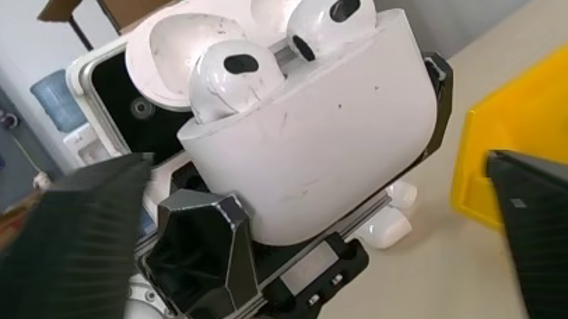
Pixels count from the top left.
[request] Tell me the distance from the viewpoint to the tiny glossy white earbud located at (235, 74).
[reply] about 10.7cm
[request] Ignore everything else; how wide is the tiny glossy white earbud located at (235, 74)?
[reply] about 1.9cm
